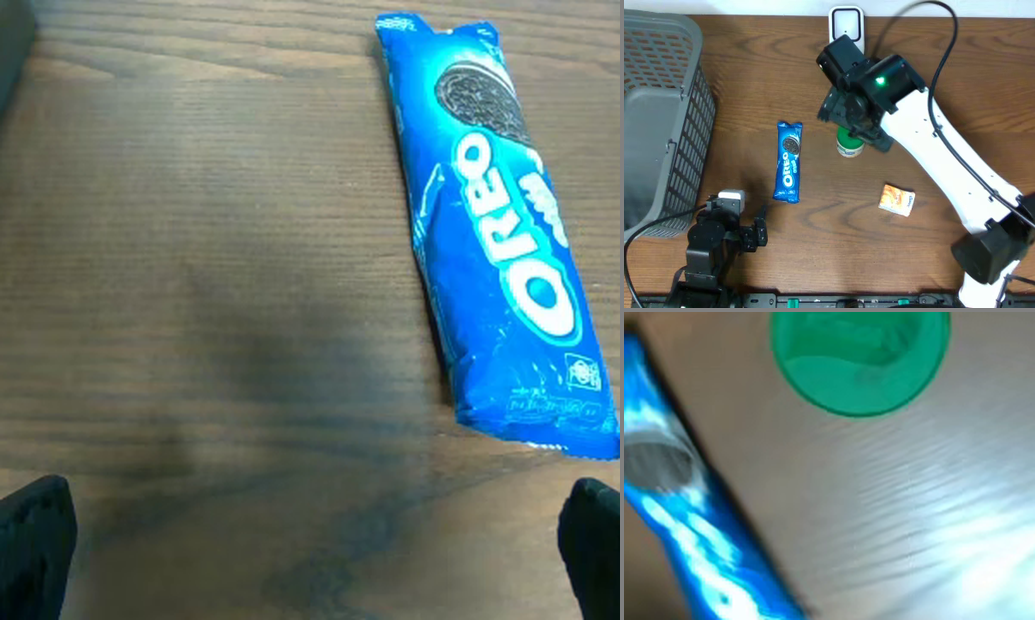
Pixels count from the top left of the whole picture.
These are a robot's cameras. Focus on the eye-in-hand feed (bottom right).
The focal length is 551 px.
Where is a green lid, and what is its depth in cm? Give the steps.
Position in the image: (863, 324)
Edges: (770, 326), (949, 326)
Size in the image = 949 - 770 = 179 px
Real size ≈ 6.4 cm
Distance from the camera = focal length × real size / size in the image = 551 × 6.4 / 179 = 19.7 cm
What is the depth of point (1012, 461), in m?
0.289
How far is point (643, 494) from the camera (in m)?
0.296
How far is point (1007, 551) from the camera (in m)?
0.305
